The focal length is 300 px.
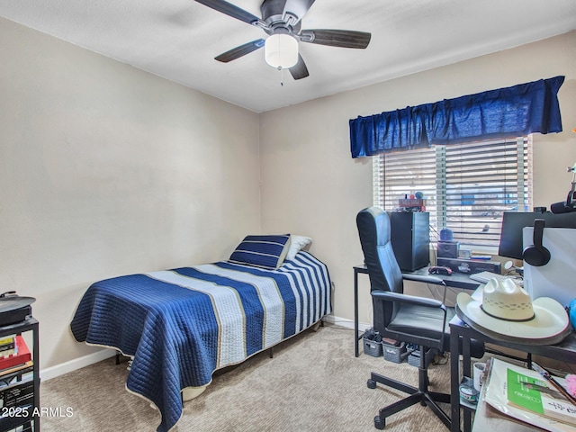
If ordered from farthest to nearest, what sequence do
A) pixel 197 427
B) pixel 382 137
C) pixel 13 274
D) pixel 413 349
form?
pixel 382 137
pixel 413 349
pixel 13 274
pixel 197 427

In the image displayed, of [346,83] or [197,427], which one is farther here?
[346,83]

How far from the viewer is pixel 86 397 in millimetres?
1920

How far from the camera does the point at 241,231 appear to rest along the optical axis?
3.59m

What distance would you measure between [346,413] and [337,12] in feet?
8.11

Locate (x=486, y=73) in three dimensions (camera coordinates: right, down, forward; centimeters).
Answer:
(158, -113, 236)

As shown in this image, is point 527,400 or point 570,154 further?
point 570,154

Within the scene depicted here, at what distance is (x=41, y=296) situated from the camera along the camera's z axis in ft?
6.89

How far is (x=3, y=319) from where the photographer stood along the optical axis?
1.46 m

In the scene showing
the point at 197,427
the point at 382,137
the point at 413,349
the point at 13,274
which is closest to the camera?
the point at 197,427

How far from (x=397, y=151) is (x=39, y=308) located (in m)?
3.11

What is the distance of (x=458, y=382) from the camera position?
123 centimetres

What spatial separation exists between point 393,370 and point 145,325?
70.1 inches

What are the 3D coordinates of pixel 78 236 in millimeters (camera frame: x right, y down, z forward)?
(-1600, 155, 2271)

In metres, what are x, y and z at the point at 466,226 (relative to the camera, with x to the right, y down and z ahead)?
(1.50, 0.09, 2.49)

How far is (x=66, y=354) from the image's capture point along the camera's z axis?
2.23 metres

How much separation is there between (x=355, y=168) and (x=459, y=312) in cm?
204

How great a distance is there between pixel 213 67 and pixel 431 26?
5.69 ft

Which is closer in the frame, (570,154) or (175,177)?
(570,154)

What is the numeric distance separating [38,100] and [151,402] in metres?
2.15

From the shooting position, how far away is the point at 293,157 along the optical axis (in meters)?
3.49

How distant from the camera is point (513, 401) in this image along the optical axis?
0.92 metres

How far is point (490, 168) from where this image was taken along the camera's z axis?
7.87 feet
